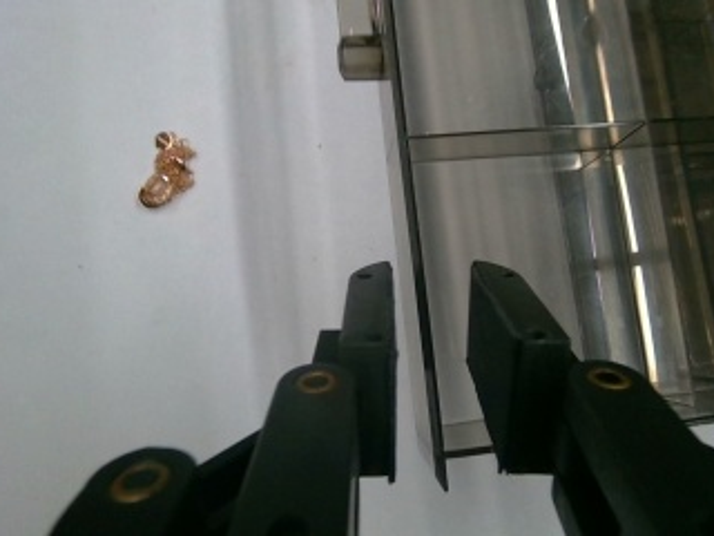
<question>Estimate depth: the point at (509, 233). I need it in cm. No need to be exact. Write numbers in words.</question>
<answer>twenty centimetres</answer>
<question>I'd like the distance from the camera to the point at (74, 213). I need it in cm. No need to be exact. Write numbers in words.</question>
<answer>nineteen centimetres</answer>
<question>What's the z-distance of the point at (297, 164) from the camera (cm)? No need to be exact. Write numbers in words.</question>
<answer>twenty centimetres</answer>
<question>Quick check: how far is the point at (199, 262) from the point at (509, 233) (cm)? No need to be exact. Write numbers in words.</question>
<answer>twelve centimetres</answer>
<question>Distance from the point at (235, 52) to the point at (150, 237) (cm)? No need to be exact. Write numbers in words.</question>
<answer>eight centimetres</answer>
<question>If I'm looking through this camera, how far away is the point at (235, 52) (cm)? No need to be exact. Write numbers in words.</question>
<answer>twenty centimetres</answer>
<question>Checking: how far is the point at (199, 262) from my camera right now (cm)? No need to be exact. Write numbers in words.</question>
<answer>nineteen centimetres</answer>
